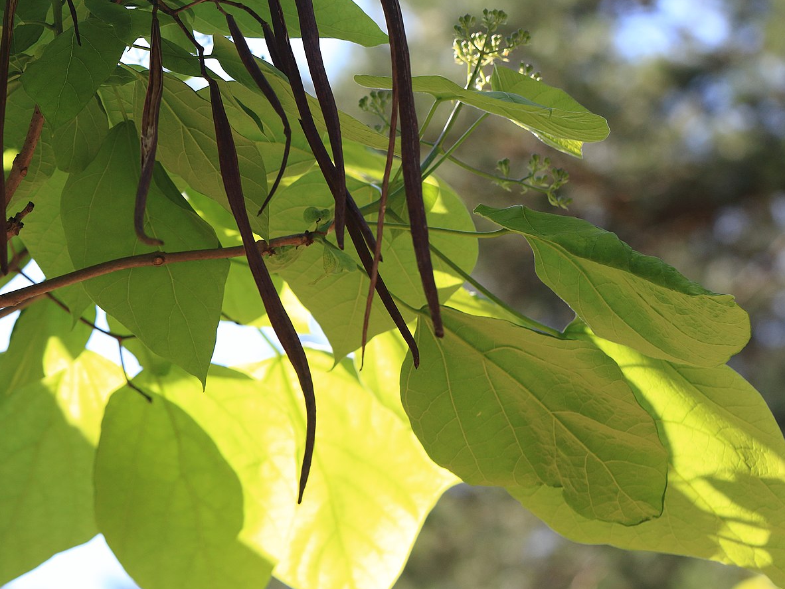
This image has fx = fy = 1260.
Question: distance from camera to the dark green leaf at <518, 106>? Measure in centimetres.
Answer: Approximately 80.5 centimetres.

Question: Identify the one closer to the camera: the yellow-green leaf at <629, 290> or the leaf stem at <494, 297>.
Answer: The yellow-green leaf is in front.

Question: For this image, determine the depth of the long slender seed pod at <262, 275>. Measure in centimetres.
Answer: It's roughly 73.7 centimetres from the lens.

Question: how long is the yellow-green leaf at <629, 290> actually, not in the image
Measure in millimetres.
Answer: Estimated 200 millimetres.

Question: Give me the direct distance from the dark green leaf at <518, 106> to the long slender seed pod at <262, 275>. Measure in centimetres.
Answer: Just about 20.6 centimetres.

